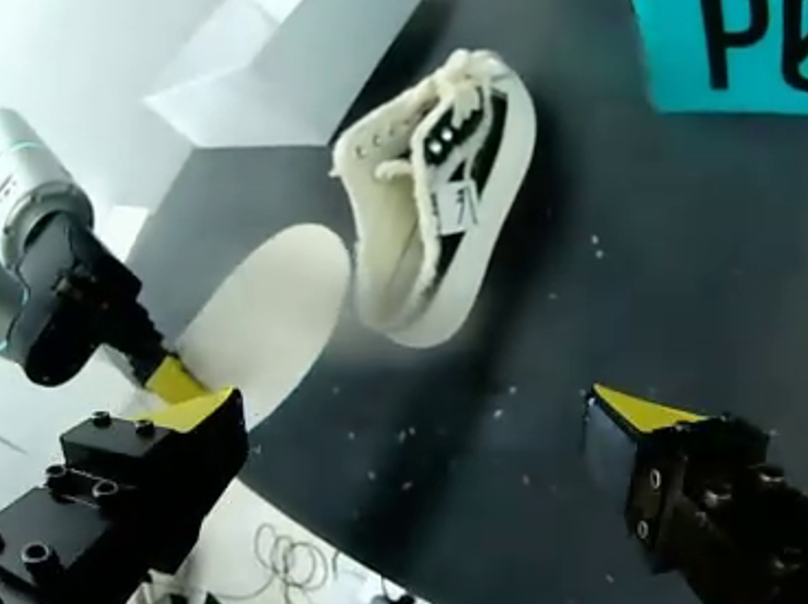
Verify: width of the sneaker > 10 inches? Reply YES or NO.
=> NO
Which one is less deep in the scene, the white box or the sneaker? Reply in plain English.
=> Between the white box and the sneaker, the lens is nearest to the sneaker.
